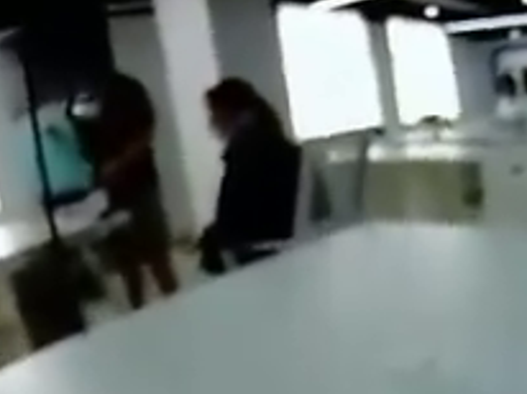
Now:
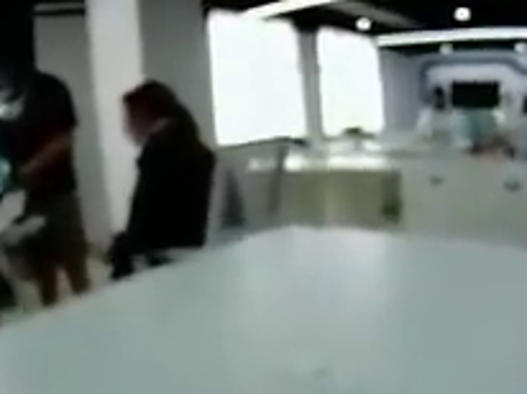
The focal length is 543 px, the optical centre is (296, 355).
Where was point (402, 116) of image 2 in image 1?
[478, 103]
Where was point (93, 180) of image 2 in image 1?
[175, 176]
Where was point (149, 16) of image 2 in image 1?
[218, 13]
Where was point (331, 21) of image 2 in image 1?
[399, 10]
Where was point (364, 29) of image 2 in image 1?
[433, 17]
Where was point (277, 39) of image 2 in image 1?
[347, 30]
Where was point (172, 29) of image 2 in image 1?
[243, 24]
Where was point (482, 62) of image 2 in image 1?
out of view
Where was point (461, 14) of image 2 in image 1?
out of view
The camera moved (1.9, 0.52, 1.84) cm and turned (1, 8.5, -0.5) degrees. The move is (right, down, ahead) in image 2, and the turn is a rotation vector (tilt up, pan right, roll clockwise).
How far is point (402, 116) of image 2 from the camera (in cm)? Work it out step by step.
Match in image 1: (478, 103)
Lens distortion: too large to triangulate
Depth ≈ 510.8 cm
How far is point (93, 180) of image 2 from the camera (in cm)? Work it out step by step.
Match in image 1: (175, 176)
Lens distortion: too large to triangulate
Depth ≈ 390.8 cm
